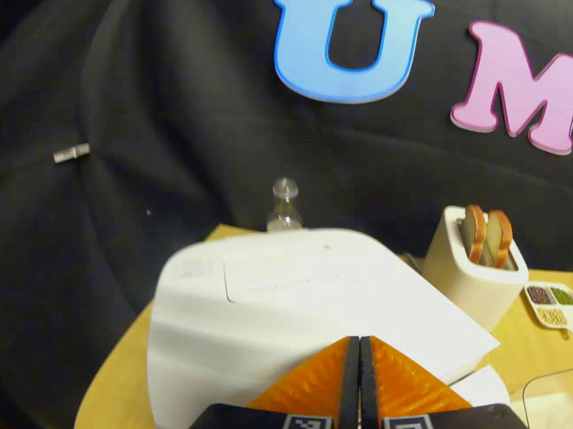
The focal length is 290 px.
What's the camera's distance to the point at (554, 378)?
About 21.7 centimeters.
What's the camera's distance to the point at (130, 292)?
About 72.9 centimeters.
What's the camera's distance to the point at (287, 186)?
About 52.1 centimeters.
